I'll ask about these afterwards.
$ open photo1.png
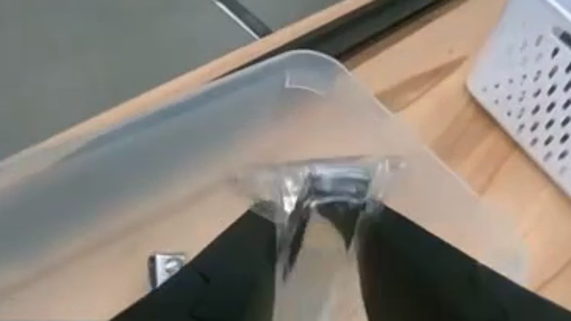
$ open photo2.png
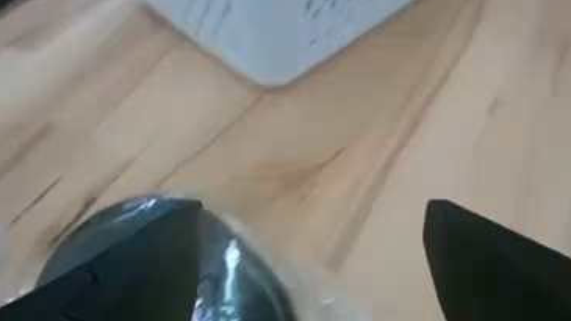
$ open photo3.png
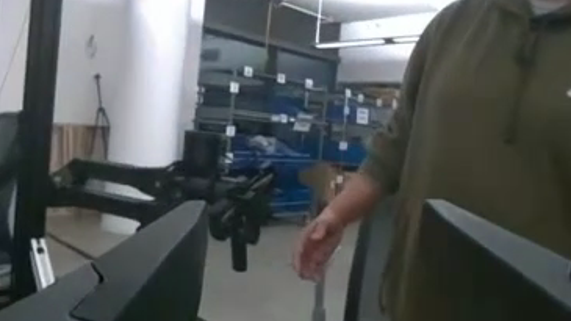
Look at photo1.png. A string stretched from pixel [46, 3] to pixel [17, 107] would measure 42.2 centimetres.
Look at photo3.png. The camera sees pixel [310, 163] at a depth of 574.4 centimetres.
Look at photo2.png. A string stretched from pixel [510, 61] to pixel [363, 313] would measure 16.0 centimetres.
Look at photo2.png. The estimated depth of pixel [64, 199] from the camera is 21.1 centimetres.
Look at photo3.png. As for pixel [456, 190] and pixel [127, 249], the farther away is pixel [456, 190].
